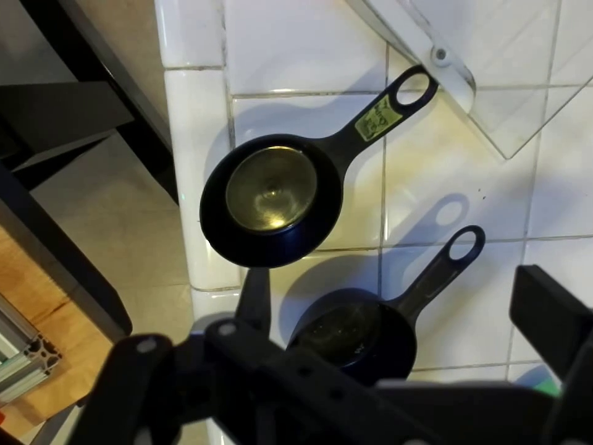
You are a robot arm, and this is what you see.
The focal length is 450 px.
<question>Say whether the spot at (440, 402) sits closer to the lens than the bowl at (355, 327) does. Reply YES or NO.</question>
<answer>YES</answer>
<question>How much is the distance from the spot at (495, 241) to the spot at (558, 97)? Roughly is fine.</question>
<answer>roughly 0.11 meters</answer>
